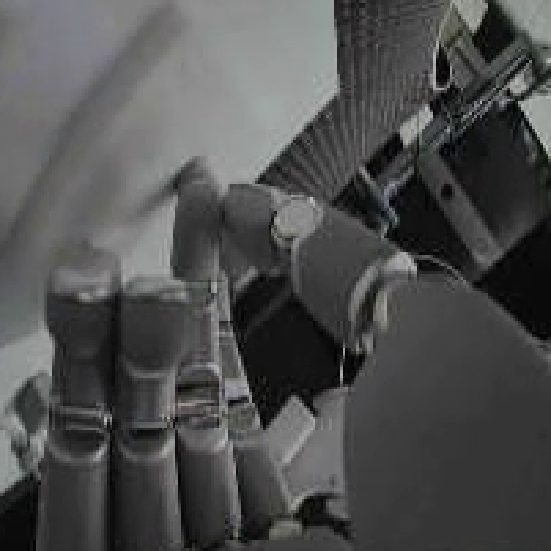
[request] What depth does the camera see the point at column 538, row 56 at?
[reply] I'd estimate 79.9 centimetres.
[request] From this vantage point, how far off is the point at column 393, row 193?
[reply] About 102.3 centimetres.
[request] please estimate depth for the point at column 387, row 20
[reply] Close to 19.9 centimetres.
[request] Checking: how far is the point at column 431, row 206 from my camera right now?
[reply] Maybe 99.2 centimetres.
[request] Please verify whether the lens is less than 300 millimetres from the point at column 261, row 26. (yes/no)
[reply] yes
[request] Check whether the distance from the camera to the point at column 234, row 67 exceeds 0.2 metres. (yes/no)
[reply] no
